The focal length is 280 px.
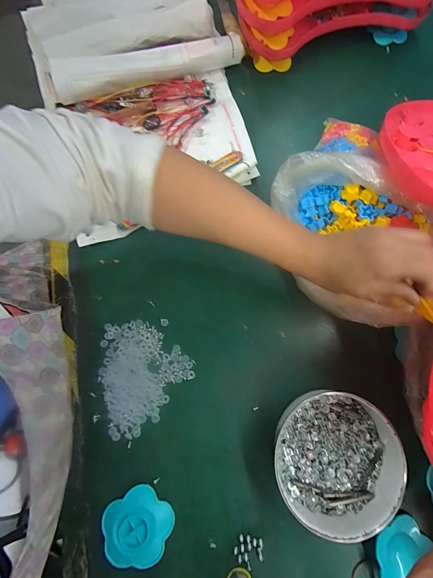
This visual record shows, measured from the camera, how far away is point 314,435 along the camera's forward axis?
13.42 inches

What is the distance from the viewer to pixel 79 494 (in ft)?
1.17

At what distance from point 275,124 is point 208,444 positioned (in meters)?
0.50

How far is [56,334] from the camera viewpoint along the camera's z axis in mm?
284

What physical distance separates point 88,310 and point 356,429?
1.265 feet

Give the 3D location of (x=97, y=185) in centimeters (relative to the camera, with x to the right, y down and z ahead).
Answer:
(-9.5, -8.8, 24.5)

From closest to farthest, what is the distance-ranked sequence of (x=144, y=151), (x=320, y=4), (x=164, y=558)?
1. (x=144, y=151)
2. (x=164, y=558)
3. (x=320, y=4)

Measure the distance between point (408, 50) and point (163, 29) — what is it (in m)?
0.45

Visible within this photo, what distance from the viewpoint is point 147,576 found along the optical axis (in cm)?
33.9

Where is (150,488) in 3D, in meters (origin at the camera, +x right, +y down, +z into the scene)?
(-0.072, 0.237, 0.356)

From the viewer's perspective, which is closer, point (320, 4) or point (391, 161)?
point (391, 161)

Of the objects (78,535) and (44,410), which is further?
(78,535)

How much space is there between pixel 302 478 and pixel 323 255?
0.27 meters

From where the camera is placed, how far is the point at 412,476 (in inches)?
13.00

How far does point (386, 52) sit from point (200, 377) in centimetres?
65.3

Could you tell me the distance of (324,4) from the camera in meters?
0.38

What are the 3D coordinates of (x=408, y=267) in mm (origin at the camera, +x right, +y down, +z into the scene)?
(171, -20, 219)

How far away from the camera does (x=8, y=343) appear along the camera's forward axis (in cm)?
23.5

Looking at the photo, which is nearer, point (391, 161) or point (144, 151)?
point (144, 151)

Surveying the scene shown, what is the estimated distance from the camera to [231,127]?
424 millimetres

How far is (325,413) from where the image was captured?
1.123 ft

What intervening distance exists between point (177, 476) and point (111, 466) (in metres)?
0.08

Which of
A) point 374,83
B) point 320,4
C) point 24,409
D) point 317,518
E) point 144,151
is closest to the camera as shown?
point 24,409
